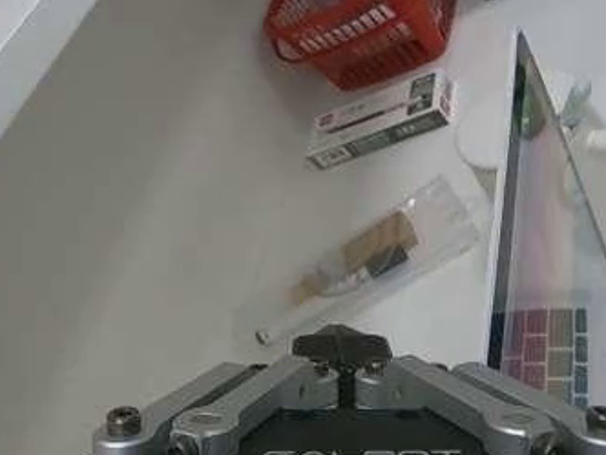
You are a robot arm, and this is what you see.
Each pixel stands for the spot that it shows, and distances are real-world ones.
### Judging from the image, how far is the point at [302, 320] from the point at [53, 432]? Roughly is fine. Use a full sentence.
The segment joining the point at [302, 320] and the point at [53, 432] has a length of 21 cm.

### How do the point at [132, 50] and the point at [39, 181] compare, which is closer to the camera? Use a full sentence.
Measured from the camera, the closer of the point at [132, 50] and the point at [39, 181] is the point at [39, 181].

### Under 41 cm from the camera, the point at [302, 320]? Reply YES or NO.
NO

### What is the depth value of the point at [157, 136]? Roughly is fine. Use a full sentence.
The point at [157, 136] appears at a camera distance of 64 cm.

